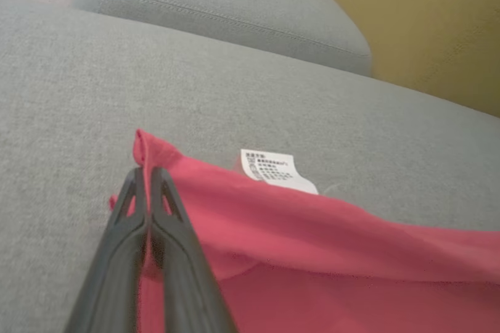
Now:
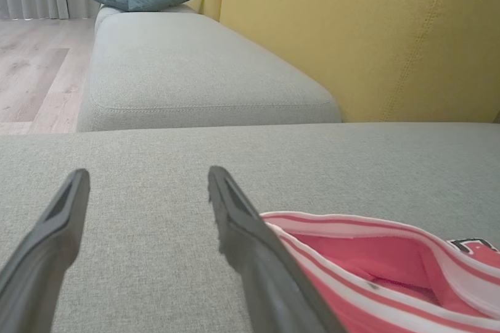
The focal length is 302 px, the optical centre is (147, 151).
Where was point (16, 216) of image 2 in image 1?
[15, 118]
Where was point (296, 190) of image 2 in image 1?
[379, 158]
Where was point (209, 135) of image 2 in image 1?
[266, 60]
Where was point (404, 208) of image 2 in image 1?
[482, 206]
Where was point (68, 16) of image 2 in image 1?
out of view
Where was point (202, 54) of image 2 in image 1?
out of view
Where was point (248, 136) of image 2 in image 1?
[310, 73]
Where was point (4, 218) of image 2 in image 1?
out of view
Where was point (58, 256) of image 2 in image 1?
on the gripper
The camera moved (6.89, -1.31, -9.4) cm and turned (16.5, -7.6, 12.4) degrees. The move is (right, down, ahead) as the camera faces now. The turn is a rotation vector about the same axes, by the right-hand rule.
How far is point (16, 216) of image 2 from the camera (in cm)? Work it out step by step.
In image 1: (15, 118)
Lens distortion: small
Corrected for the turn = (15, 118) rotated by (-16.5, 7.6, -12.4) degrees = (63, 229)
Shift in x = 63 − 16 = 47 px
Pixels from centre = 63 − 147 = -84 px
Depth = (focal length × move right − pixels from centre × move ahead) / shift = (302 × 6.89 − (-84) × (-9.4)) / 47 = (2080.78 − 789.6) / 47 = 1291.18 / 47 = 27.5 cm
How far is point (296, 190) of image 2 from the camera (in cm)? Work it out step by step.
In image 1: (379, 158)
Lens distortion: too large to triangulate
Depth ≈ 29.7 cm
